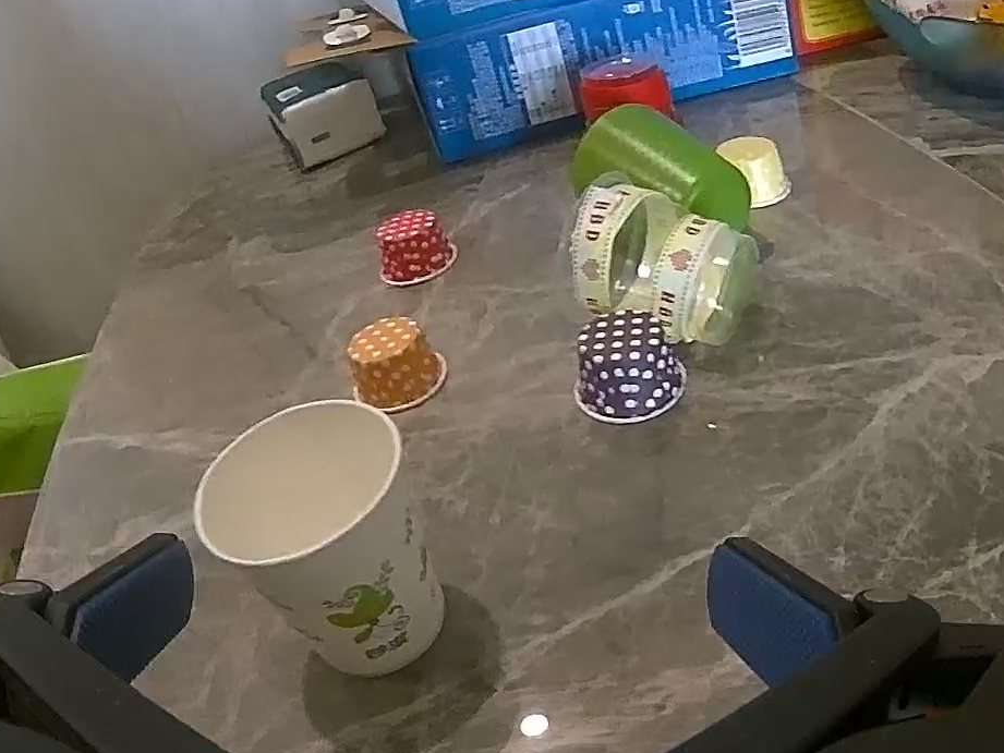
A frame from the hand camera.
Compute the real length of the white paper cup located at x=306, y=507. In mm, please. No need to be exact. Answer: 94 millimeters
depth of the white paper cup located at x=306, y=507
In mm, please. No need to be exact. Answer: 278 millimeters
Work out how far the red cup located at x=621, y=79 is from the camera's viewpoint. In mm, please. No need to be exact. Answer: 485 millimeters
